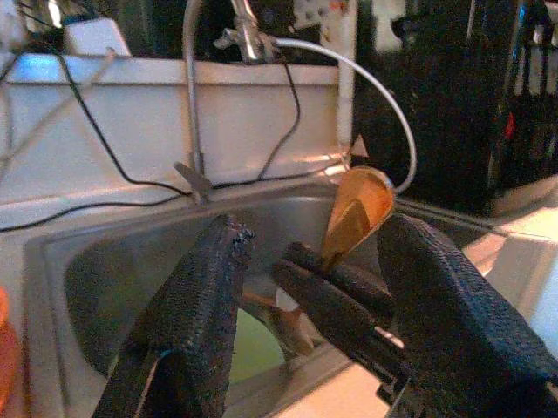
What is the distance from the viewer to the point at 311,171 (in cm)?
81.0

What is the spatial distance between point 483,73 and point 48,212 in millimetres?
670

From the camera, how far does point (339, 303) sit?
19.6 centimetres

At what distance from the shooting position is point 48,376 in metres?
0.25

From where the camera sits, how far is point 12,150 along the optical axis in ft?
1.54

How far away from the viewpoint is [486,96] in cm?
51.2

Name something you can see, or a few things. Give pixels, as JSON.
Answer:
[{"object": "spoon", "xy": [357, 210]}]

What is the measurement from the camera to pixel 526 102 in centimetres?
53.1

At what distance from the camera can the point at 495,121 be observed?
513 millimetres

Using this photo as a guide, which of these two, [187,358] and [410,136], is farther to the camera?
[410,136]

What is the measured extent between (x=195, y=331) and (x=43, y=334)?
1.011 feet

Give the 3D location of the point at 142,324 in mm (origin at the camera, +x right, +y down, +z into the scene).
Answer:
(-26, 21, 64)

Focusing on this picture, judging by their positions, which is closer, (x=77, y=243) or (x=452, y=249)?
(x=452, y=249)

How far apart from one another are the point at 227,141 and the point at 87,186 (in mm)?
257

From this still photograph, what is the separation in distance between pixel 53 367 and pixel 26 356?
1.30 inches

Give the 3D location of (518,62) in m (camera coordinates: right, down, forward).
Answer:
(0.329, -0.209, 0.492)

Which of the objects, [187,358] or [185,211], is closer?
[187,358]

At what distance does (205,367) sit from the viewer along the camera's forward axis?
2.45 inches
